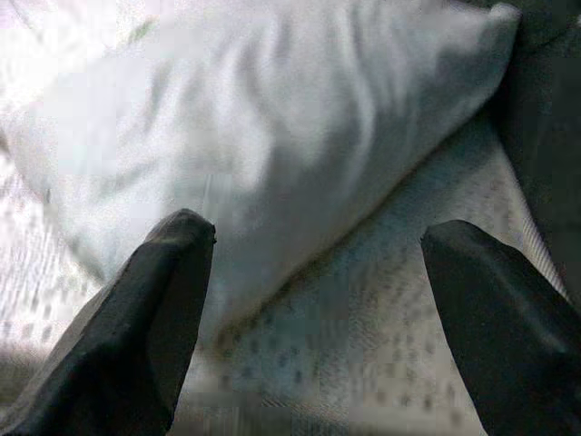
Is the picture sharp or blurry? Blurry and grainy
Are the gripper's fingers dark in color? Yes, they're black
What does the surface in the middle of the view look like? Pale fabric with small dark spots
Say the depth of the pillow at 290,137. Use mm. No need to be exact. 257 mm.
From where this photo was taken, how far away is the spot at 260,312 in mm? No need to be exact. 327 mm.
